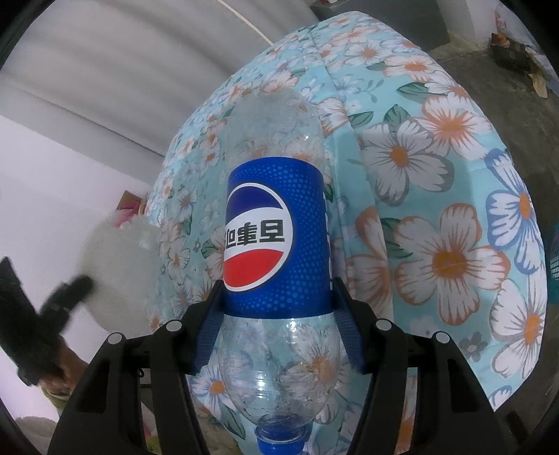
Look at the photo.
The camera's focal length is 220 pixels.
ok so the empty Pepsi bottle near 276,238 and the spot at pixel 212,106, which one is further away from the camera in this shot
A) the spot at pixel 212,106 B) the empty Pepsi bottle near 276,238
A
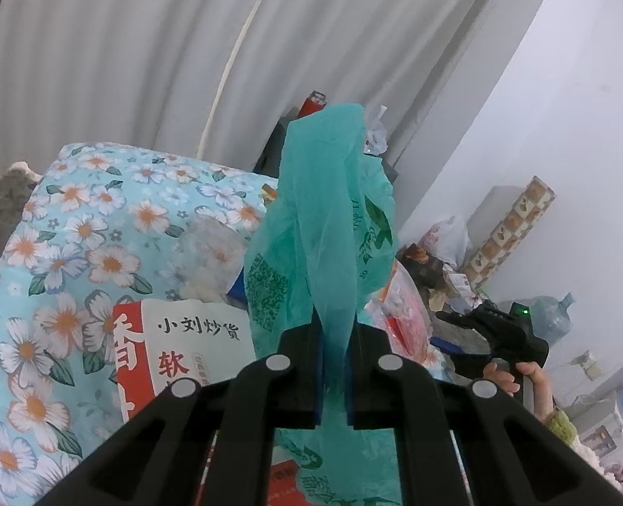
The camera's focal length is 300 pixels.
ok so the spot at pixel 462,282 and the green plastic bag near 329,223, which one is further away from the camera in this shot
A) the spot at pixel 462,282 B) the green plastic bag near 329,223
A
